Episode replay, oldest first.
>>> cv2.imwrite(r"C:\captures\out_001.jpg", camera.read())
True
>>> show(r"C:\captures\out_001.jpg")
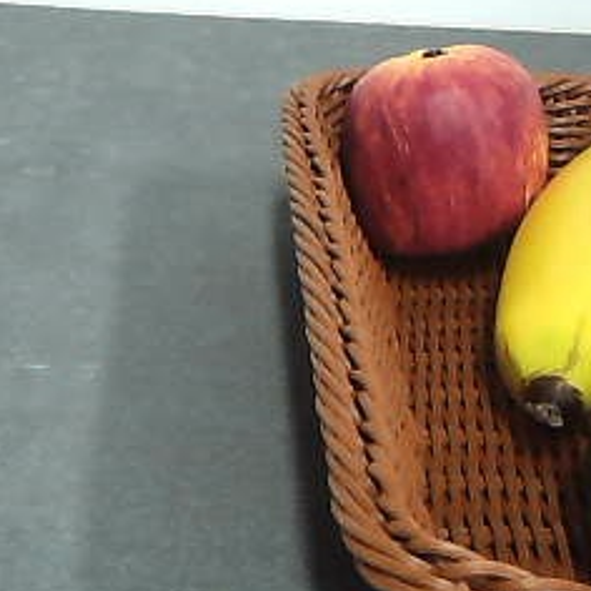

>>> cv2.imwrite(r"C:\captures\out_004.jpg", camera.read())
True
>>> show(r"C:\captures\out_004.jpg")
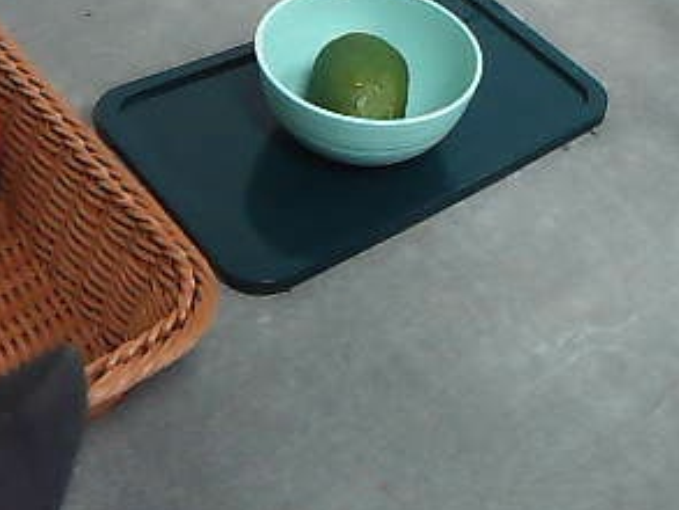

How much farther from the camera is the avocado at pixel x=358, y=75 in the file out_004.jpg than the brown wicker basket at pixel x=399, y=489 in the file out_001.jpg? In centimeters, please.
32.8 cm
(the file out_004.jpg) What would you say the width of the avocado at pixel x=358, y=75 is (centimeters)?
5.2 cm
